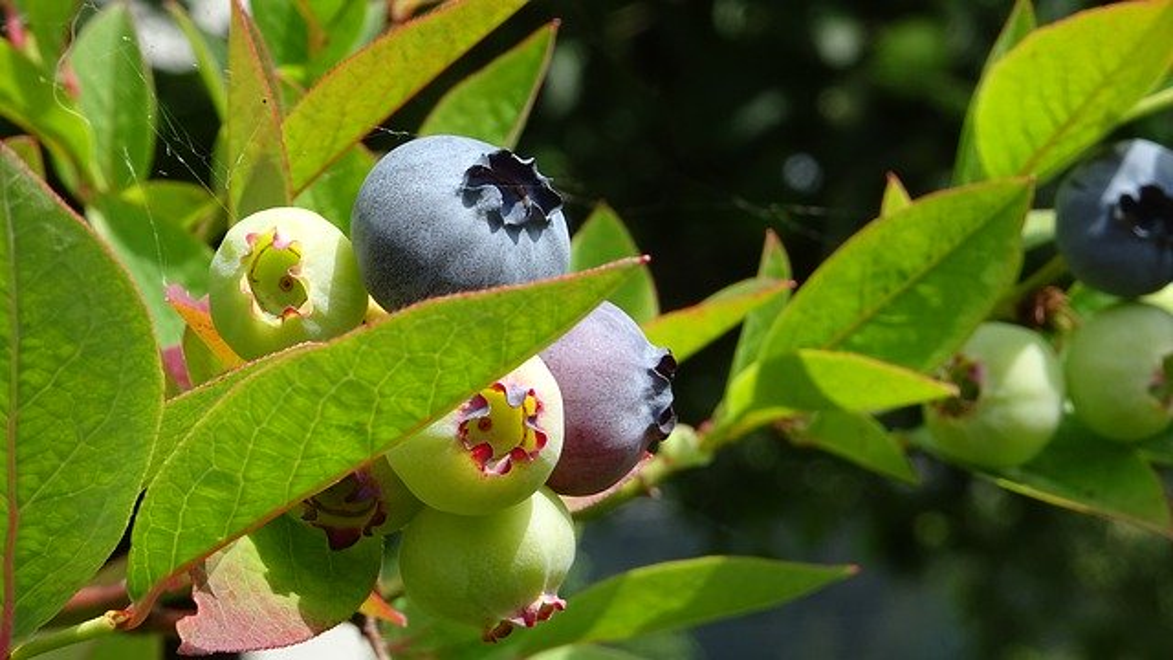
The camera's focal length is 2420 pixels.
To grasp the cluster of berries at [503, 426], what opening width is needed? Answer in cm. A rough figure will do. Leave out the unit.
3
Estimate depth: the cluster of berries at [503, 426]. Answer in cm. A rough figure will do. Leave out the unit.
16
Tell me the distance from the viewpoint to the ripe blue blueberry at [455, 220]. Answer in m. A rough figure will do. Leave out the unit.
0.16
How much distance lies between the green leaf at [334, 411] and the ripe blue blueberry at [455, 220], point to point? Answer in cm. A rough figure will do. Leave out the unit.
2
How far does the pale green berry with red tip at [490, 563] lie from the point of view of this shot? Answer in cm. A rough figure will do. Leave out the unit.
17
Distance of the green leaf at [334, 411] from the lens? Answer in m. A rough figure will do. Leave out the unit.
0.15
